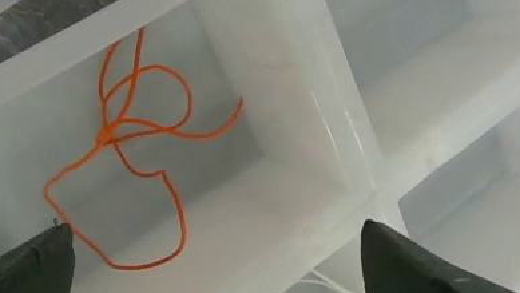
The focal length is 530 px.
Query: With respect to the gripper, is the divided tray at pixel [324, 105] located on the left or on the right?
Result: right
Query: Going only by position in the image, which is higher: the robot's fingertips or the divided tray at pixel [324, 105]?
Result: the divided tray at pixel [324, 105]
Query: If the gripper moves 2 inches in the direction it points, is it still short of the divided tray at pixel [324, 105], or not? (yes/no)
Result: yes
